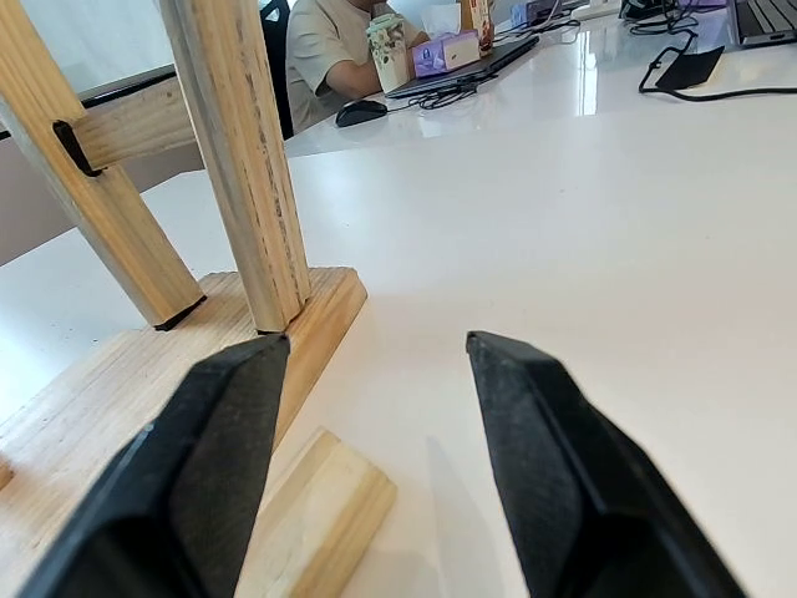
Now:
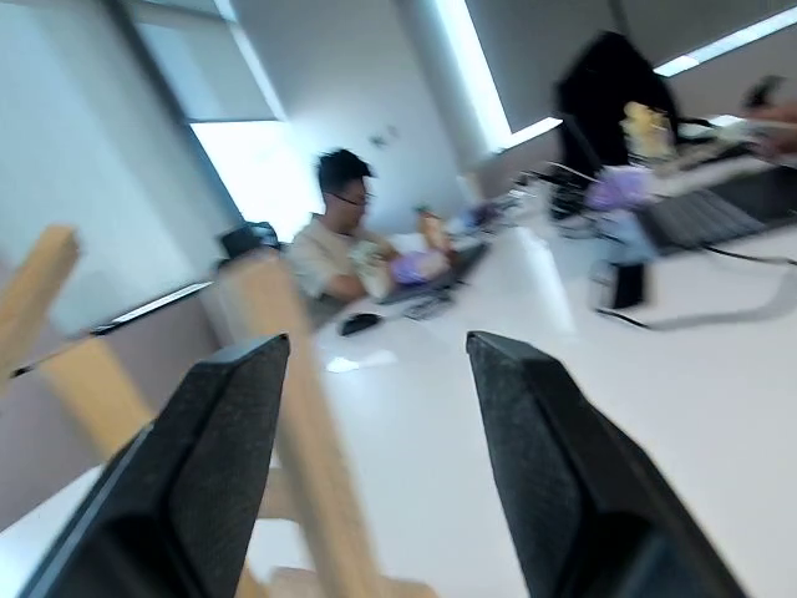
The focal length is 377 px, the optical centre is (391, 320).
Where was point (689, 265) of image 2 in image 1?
[770, 55]
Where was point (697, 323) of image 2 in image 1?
[761, 101]
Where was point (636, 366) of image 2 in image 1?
[676, 136]
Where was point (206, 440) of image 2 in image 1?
on the gripper
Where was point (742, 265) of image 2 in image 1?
out of view
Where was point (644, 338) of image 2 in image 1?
[694, 113]
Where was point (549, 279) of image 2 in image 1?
[600, 69]
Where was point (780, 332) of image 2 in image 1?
out of view
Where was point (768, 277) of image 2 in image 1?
out of view
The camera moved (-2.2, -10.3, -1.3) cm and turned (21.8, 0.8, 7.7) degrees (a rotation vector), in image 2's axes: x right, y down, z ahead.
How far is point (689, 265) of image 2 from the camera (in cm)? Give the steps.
Match in image 1: (770, 55)
Lens distortion: too large to triangulate
Estimated depth ≈ 51.9 cm
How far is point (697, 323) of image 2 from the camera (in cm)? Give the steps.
Match in image 1: (761, 101)
Lens distortion: too large to triangulate
Estimated depth ≈ 40.1 cm
